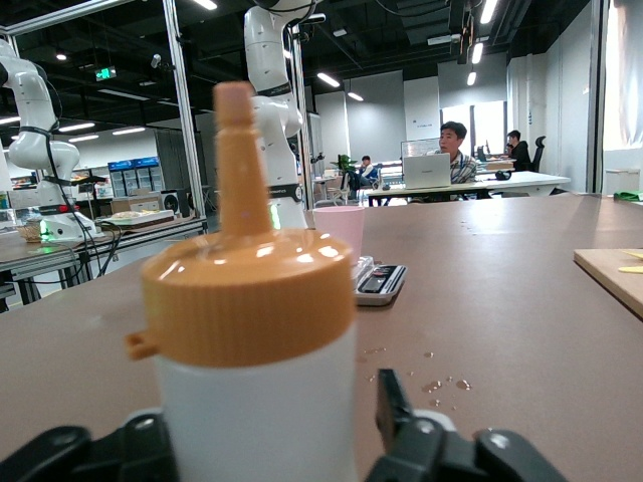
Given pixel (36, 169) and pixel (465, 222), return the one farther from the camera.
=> Pixel (36, 169).
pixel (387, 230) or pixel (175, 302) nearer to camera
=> Pixel (175, 302).
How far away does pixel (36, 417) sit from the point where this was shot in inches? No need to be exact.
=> 13 inches.
